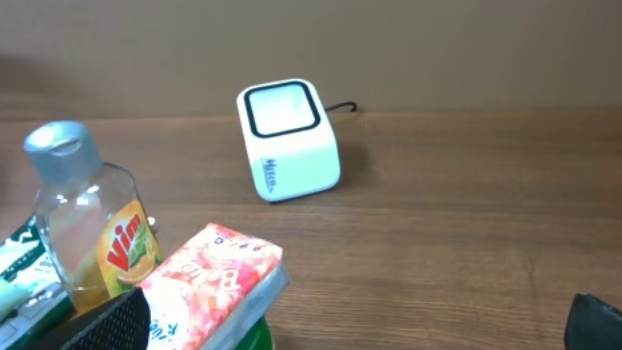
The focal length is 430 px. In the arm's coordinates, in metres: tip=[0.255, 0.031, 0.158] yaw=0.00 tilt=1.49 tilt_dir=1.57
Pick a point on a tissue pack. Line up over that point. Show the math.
Tissue pack: at (208, 290)
Going straight down, the gripper lands: below the image
Gap right in the image ≈ -0.070 m
Gap up in the image ≈ 0.070 m
Image right, in the arm's axes = (cos(yaw), sin(yaw)) = (cos(0.00), sin(0.00)) = (1.000, 0.000)
Image up, in the arm's axes = (-sin(yaw), cos(yaw)) = (0.000, 1.000)
Move = gap right · image right + gap up · image up = -0.070 · (1.000, 0.000) + 0.070 · (0.000, 1.000) = (-0.070, 0.070) m
Goal = tip + move = (0.255, 0.031) + (-0.070, 0.070) = (0.185, 0.101) m
Length of the move = √((-0.070)² + 0.070²) = 0.099 m
Lined up to begin with (within 0.02 m)? 0.099 ≥ 0.02, so no
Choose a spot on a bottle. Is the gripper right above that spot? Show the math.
Bottle: at (92, 230)
Going straight down, the gripper lands: below the image
Gap right in the image ≈ -0.153 m
Gap up in the image ≈ 0.123 m
Image right, in the arm's axes = (cos(yaw), sin(yaw)) = (cos(0.00), sin(0.00)) = (1.000, 0.000)
Image up, in the arm's axes = (-sin(yaw), cos(yaw)) = (0.000, 1.000)
Move = gap right · image right + gap up · image up = -0.153 · (1.000, 0.000) + 0.123 · (0.000, 1.000) = (-0.153, 0.123) m
Goal = tip + move = (0.255, 0.031) + (-0.153, 0.123) = (0.102, 0.154) m
Length of the move = √((-0.153)² + 0.123²) = 0.196 m
Lined up (within 0.02 m)? 0.196 ≥ 0.02, so no
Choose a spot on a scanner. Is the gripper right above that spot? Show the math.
Scanner: at (288, 142)
Going straight down, the gripper lands: below the image
Gap right in the image ≈ -0.077 m
Gap up in the image ≈ 0.315 m
Image right, in the arm's axes = (cos(yaw), sin(yaw)) = (cos(0.00), sin(0.00)) = (1.000, 0.000)
Image up, in the arm's axes = (-sin(yaw), cos(yaw)) = (0.000, 1.000)
Move = gap right · image right + gap up · image up = -0.077 · (1.000, 0.000) + 0.315 · (0.000, 1.000) = (-0.077, 0.315) m
Goal = tip + move = (0.255, 0.031) + (-0.077, 0.315) = (0.178, 0.346) m
Length of the move = √((-0.077)² + 0.315²) = 0.324 m
Lined up (within 0.02 m)? 0.324 ≥ 0.02, so no
